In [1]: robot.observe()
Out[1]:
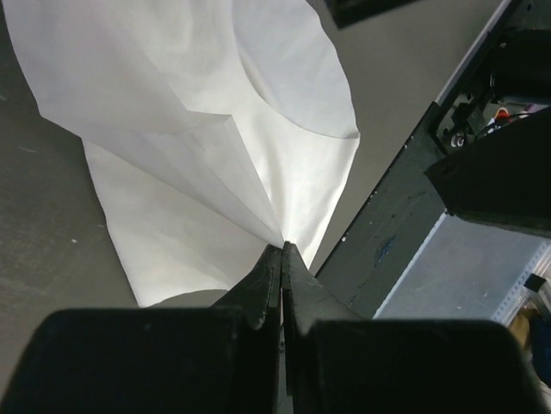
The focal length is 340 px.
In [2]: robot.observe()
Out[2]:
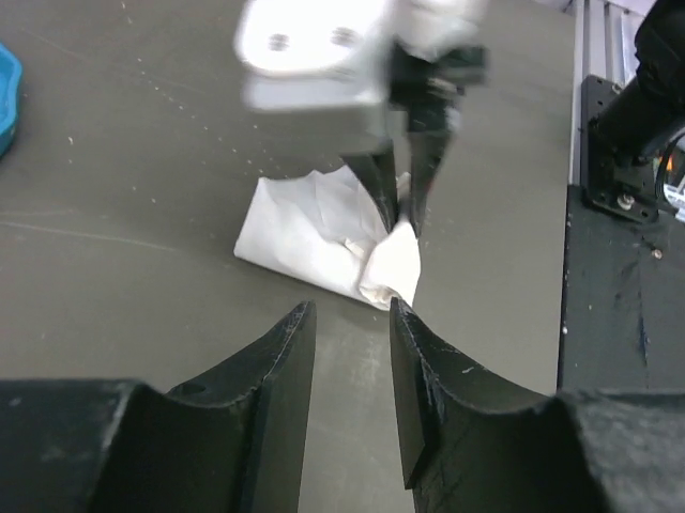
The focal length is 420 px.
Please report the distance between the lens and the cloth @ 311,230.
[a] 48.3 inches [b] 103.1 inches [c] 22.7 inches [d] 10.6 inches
d
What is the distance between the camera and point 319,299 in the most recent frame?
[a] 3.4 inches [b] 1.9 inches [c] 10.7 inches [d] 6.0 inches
c
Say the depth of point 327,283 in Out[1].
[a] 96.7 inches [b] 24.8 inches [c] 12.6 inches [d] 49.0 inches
c
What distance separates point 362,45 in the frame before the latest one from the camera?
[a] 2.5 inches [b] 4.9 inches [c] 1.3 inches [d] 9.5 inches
d
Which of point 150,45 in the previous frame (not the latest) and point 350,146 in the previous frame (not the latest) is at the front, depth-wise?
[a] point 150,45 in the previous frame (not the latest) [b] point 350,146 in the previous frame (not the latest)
a
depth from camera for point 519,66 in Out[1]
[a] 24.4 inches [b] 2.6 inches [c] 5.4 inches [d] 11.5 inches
d
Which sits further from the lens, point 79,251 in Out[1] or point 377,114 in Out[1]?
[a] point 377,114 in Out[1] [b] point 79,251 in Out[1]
a
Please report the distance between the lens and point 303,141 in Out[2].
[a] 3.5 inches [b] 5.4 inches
b
